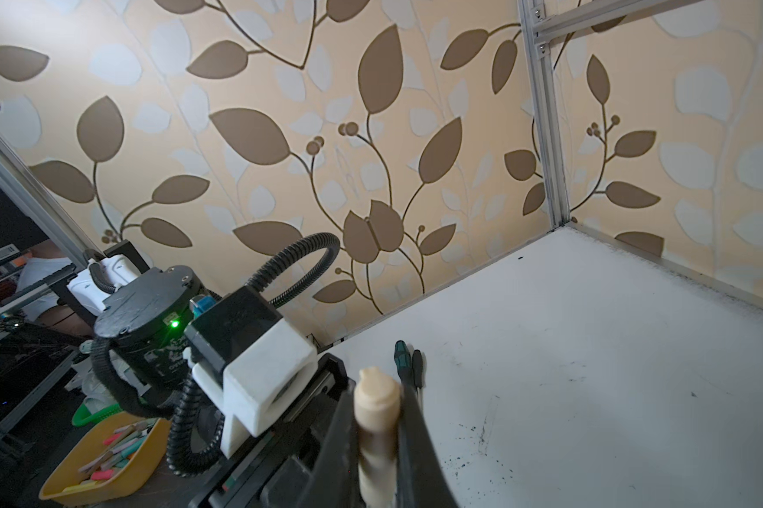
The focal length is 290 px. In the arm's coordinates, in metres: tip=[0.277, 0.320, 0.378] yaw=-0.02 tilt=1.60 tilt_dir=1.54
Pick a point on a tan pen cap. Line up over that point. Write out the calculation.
Tan pen cap: pixel (377, 400)
Where the gripper would land: below the picture
Error right in the picture ≈ 0.007 m
Error up in the picture ≈ -0.011 m, ignoring height (the point only appears above the landing spot because of the viewpoint)
Picture right, in the arm's axes = (cos(yaw), sin(yaw)) = (cos(-0.02), sin(-0.02)) = (1.000, -0.020)
Picture up, in the arm's axes = (-sin(yaw), cos(yaw)) = (0.020, 1.000)
Move = error right * picture right + error up * picture up = 0.007 * (1.000, -0.020) + (-0.011) * (0.020, 1.000) = (0.007, -0.011) m
Target = tip + move = (0.277, 0.320) + (0.007, -0.011) = (0.284, 0.309) m
Distance to move = sqrt(0.007^2 + (-0.011)^2) = 0.013 m
Lined up to begin with (within 0.02 m)? 0.013 < 0.02, so yes
